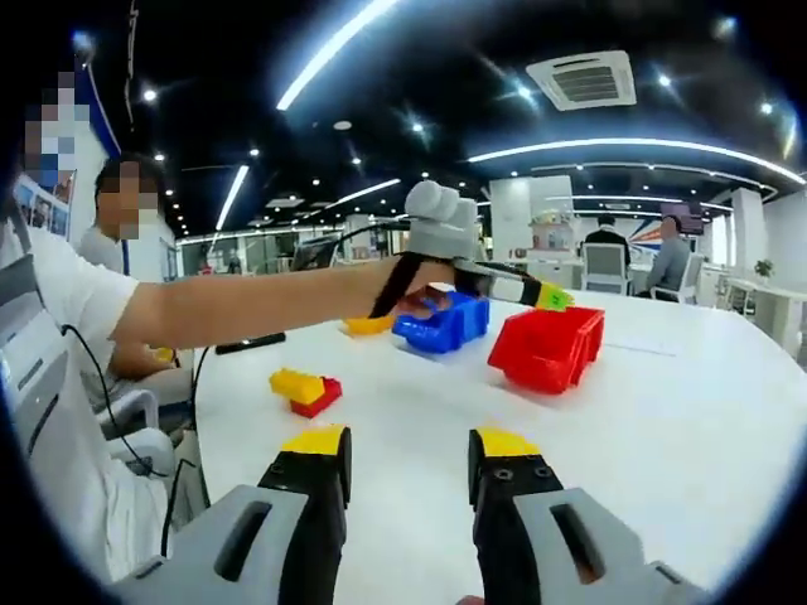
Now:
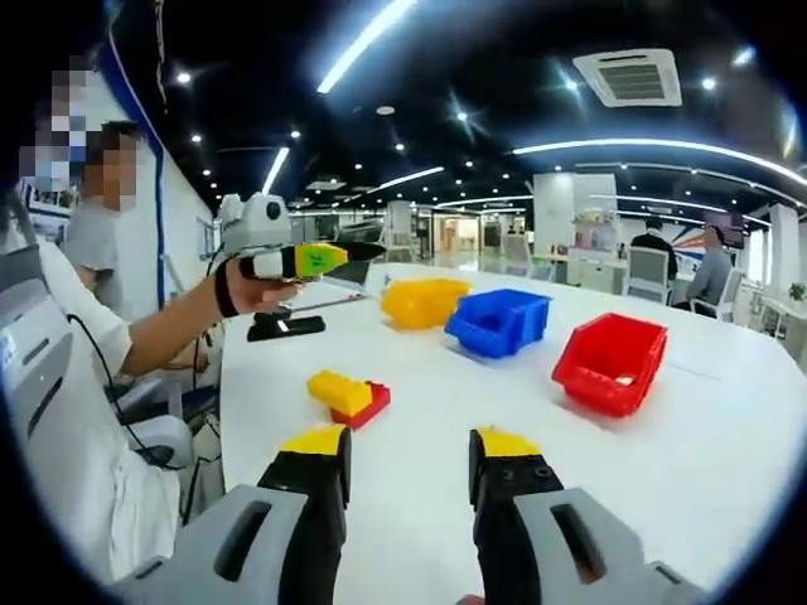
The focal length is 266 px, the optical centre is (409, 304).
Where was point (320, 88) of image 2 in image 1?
[280, 105]
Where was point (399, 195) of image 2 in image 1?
[357, 209]
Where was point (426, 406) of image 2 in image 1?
[375, 395]
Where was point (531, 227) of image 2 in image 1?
[489, 233]
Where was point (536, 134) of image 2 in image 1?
[491, 141]
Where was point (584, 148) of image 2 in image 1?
[539, 152]
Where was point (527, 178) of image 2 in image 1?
[483, 185]
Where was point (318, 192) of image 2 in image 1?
[277, 209]
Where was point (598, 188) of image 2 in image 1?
[554, 190]
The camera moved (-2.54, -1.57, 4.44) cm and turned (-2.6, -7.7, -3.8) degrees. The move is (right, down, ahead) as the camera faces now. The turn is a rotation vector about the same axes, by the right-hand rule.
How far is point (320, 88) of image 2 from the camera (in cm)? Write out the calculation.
Same point in image 1: (280, 105)
Lens distortion: too large to triangulate
Depth by eye ~ 194.6 cm
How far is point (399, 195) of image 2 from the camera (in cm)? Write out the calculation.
Same point in image 1: (357, 209)
Lens distortion: small
Without the rotation = (357, 209) rotated by (2.6, 7.7, 3.8) degrees = (400, 195)
Parallax in x = 400 - 399 = 1 px, too small to triangulate
Depth by eye ~ 500.3 cm
